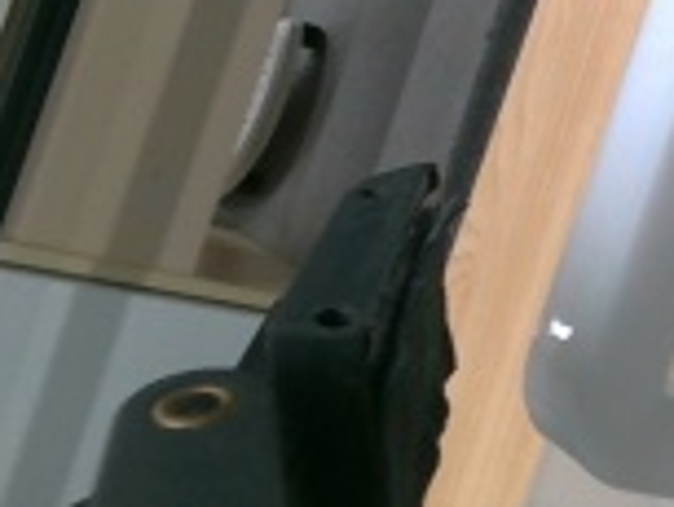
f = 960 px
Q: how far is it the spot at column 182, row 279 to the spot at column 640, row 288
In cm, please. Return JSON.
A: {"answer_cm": 143.1}
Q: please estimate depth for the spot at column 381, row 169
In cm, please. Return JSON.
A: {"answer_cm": 174.8}
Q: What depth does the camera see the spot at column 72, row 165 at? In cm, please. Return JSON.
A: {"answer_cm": 140.0}
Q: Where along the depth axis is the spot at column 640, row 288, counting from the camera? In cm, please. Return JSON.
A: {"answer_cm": 10.0}
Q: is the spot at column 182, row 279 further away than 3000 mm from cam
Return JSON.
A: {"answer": false}
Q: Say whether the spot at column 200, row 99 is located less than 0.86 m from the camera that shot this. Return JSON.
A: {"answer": false}
